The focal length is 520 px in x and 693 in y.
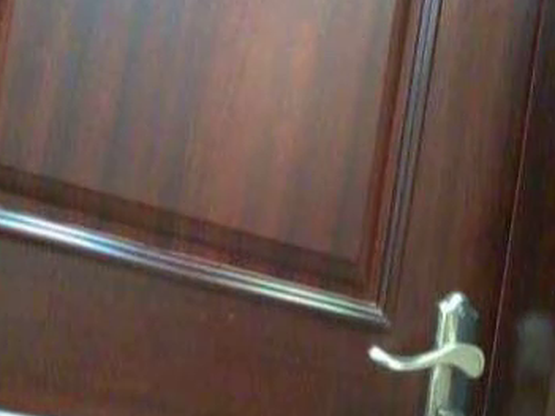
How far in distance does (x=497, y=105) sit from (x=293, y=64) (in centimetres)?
22.2

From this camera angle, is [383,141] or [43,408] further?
[383,141]

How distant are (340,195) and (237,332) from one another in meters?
0.147

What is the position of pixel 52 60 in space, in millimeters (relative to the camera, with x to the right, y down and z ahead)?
(-205, -99, 485)

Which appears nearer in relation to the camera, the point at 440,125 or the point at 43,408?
the point at 43,408

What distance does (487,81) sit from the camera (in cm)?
55.0

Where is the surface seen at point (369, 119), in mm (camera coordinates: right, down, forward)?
(94, -67, 531)

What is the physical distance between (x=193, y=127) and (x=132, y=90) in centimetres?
6.2

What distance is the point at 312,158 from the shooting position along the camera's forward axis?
52.1cm

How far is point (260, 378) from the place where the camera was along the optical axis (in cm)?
50.4

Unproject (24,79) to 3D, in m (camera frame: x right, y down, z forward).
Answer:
(-0.229, -0.086, 0.480)

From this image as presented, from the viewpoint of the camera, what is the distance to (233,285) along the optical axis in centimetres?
50.5

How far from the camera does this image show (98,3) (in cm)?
49.3

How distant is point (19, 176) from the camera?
478 mm

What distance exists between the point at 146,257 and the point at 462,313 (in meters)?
0.324

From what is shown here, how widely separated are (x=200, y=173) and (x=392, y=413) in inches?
10.61

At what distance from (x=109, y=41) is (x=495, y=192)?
40.5cm

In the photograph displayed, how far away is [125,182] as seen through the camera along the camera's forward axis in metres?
0.492

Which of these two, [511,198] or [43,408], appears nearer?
[43,408]

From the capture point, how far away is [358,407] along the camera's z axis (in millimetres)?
516

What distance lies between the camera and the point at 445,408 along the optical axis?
1.684 ft
